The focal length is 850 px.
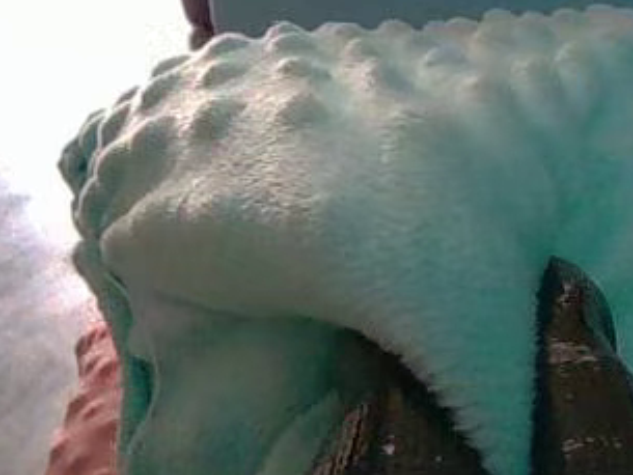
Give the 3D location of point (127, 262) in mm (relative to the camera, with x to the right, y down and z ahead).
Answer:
(-24, 3, 114)

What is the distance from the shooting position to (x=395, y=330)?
71 mm

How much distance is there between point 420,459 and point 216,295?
0.039 m

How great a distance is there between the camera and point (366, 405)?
70mm

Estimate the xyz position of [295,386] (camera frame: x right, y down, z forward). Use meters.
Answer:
(-0.002, 0.016, 0.093)

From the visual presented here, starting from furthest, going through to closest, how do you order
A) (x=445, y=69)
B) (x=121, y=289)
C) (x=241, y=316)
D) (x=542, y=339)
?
(x=445, y=69), (x=121, y=289), (x=241, y=316), (x=542, y=339)

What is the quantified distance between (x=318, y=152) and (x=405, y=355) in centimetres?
3.1

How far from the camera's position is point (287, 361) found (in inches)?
3.67

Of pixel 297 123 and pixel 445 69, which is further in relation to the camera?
pixel 445 69

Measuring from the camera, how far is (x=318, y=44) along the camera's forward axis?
6.28 inches

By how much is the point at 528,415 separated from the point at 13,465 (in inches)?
34.30

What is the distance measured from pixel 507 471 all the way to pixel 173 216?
0.173 ft

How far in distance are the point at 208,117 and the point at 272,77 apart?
19mm

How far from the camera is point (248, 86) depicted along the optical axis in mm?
130

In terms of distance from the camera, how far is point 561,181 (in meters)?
0.117

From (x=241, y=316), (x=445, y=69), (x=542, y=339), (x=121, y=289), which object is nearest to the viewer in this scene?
(x=542, y=339)

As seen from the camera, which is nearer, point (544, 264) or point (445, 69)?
point (544, 264)

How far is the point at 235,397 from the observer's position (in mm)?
102

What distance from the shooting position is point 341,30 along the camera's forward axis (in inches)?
6.77

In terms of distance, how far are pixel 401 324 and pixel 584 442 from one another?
0.058 feet

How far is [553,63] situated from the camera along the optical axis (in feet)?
0.506

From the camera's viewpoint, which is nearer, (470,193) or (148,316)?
(470,193)

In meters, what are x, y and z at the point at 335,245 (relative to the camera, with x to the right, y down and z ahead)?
(0.002, 0.001, 0.077)
